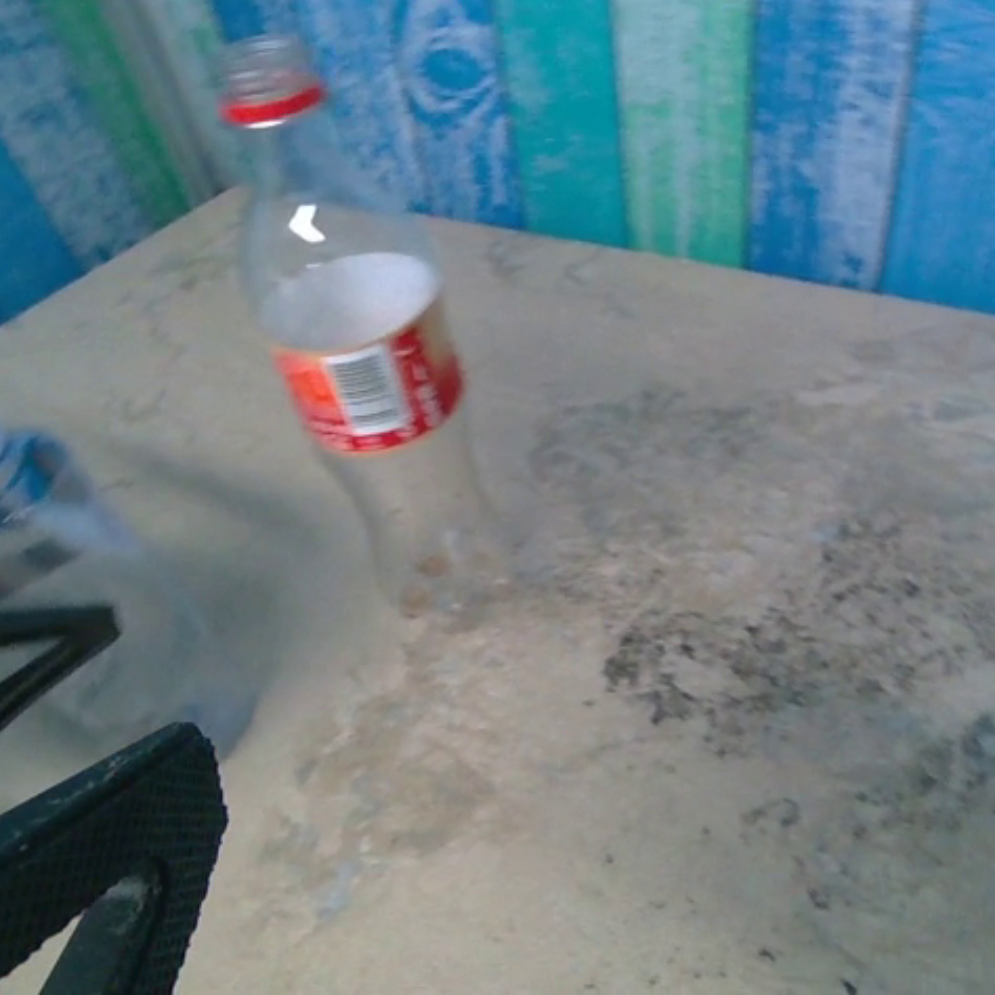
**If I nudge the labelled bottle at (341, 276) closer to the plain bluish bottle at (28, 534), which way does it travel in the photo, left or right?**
left

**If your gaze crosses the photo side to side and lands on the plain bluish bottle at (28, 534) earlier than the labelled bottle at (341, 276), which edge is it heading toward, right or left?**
right

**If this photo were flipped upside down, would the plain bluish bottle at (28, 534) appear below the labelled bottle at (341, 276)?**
no

